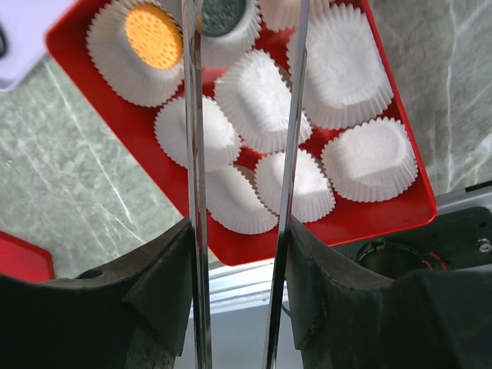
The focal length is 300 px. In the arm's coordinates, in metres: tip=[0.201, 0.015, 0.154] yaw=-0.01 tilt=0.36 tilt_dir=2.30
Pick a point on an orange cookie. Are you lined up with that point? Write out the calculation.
Orange cookie: pixel (152, 37)
Going straight down, the gripper lands at: (287, 111)
Gap right in the image: about -0.105 m
Gap up in the image: about 0.060 m
Image right, in the arm's axes = (cos(yaw), sin(yaw)) = (cos(-0.01), sin(-0.01)) = (1.000, -0.010)
Image up, in the arm's axes = (-sin(yaw), cos(yaw)) = (0.010, 1.000)
Move = gap right * image right + gap up * image up = -0.105 * (1.000, -0.010) + 0.060 * (0.010, 1.000) = (-0.104, 0.061) m
Goal = tip + move = (0.201, 0.015) + (-0.104, 0.061) = (0.097, 0.076) m
Distance to move = sqrt((-0.104)^2 + 0.061^2) = 0.121 m
Lined up (within 0.02 m)? 0.121 >= 0.02, so no
